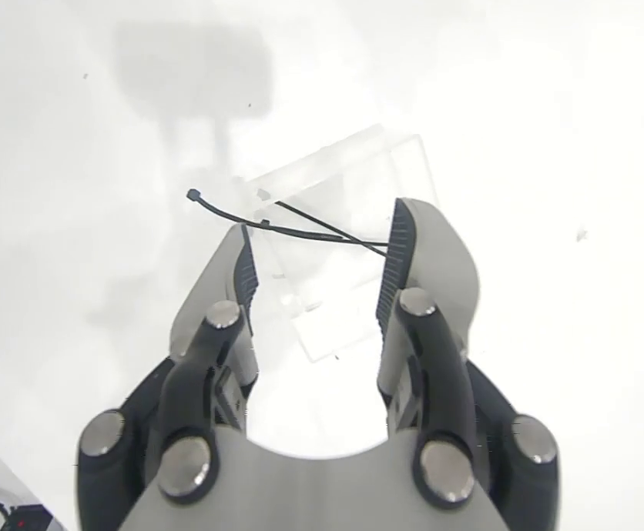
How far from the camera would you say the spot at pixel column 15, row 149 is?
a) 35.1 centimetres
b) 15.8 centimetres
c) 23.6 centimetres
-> b
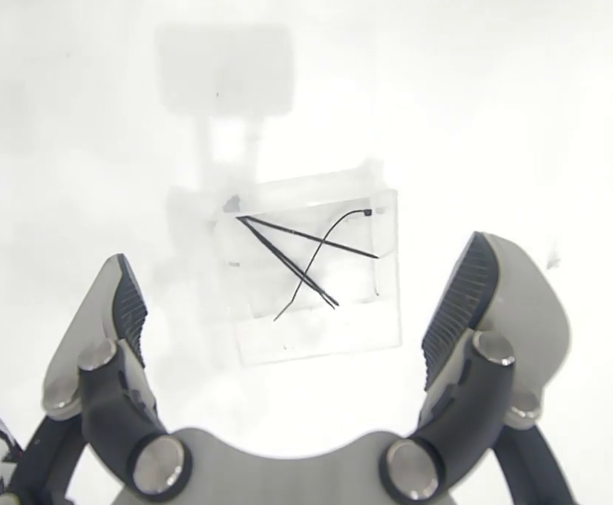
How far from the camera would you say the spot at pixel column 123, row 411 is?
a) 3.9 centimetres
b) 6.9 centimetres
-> b
